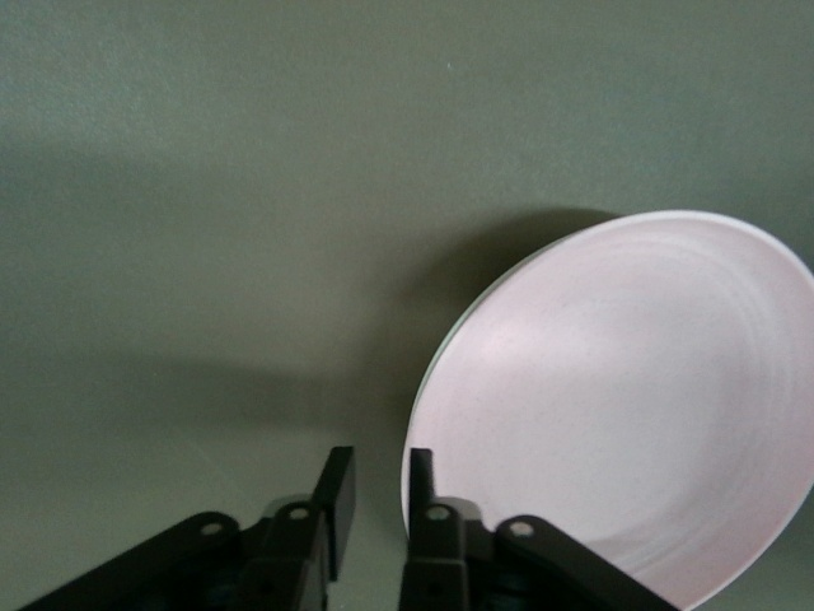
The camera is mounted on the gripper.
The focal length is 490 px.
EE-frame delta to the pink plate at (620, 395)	right 0.102 meters, then up 0.021 meters, then forward 0.054 meters
